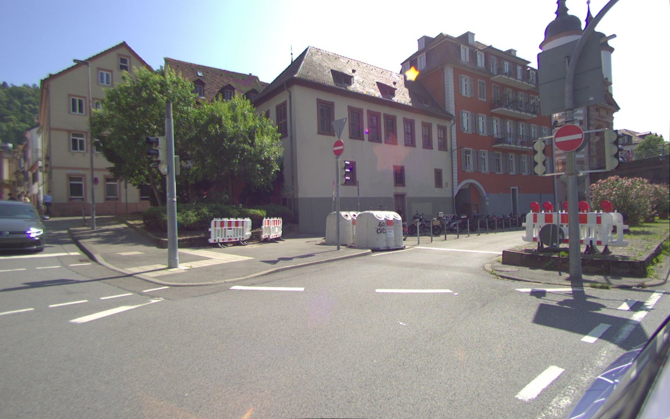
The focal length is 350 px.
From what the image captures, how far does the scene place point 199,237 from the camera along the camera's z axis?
13.4 metres

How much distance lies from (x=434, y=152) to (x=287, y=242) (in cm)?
2033

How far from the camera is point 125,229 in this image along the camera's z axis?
612 inches

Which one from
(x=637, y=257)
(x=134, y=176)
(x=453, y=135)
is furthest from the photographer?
(x=453, y=135)

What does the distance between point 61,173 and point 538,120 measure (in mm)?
49051

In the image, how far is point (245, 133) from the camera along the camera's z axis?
16.7m

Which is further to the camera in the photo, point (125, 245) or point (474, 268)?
point (125, 245)

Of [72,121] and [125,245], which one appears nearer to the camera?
[125,245]

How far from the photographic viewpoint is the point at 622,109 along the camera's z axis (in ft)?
163

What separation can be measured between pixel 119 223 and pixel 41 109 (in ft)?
79.7

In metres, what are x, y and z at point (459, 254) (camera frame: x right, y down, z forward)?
(4.54, 1.67, 12.20)

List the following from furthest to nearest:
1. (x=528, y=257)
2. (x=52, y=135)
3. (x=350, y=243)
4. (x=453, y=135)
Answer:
1. (x=453, y=135)
2. (x=52, y=135)
3. (x=350, y=243)
4. (x=528, y=257)

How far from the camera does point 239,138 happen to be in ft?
54.1

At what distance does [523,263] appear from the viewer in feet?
31.4

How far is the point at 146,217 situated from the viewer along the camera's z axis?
14.9 metres

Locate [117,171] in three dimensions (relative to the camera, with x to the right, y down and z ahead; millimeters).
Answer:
(-11508, -1765, 18748)

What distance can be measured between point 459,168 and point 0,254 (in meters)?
32.9

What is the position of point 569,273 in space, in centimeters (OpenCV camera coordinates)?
(553, 152, 802)

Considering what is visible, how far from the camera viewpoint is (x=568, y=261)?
864cm

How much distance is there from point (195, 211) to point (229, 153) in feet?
14.5

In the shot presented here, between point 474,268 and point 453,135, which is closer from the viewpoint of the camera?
point 474,268

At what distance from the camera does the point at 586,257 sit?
8478mm

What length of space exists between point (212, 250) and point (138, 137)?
287 inches
